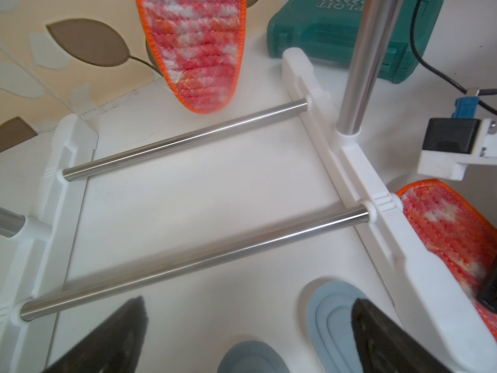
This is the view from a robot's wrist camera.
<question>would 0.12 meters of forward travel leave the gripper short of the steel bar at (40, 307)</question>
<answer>no</answer>
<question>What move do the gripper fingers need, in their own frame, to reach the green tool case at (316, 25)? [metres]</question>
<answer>right 0.110 / up 0.154 / forward 0.361</answer>
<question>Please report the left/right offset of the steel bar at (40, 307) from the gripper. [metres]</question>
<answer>left 0.202</answer>
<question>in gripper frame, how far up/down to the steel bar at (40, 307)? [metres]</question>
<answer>down 0.100</answer>
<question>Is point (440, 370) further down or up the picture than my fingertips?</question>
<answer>down</answer>
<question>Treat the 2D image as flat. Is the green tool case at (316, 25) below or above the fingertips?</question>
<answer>above</answer>
